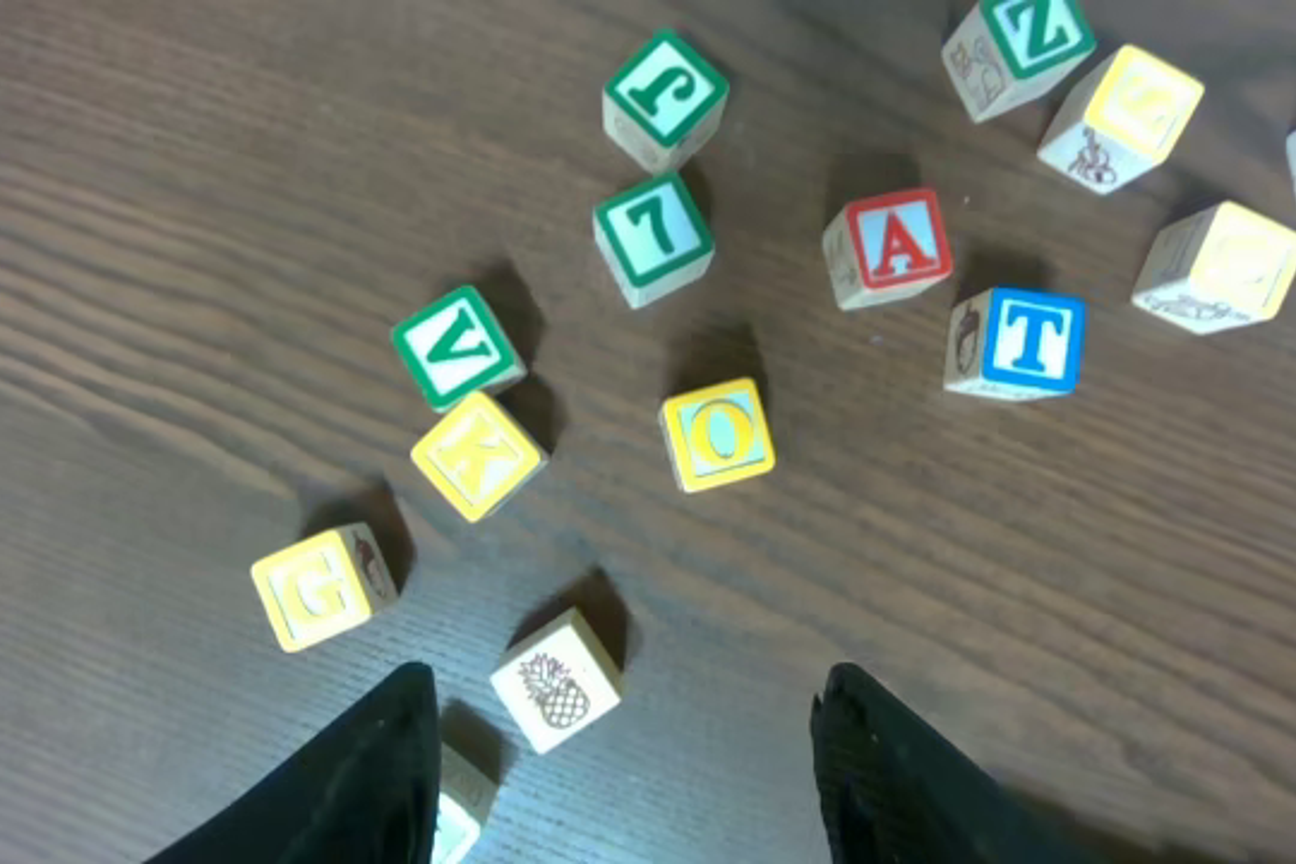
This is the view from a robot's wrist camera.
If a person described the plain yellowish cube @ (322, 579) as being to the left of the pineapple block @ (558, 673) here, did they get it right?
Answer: Yes
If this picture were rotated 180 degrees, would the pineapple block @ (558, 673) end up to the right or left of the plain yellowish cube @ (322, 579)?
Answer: Left
